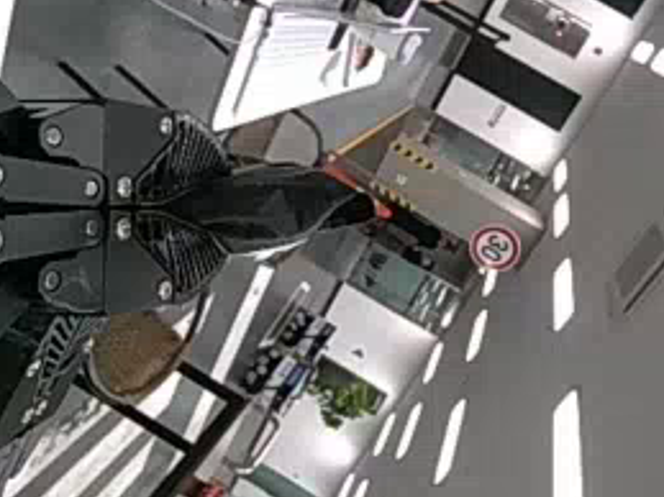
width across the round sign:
1.5 ft
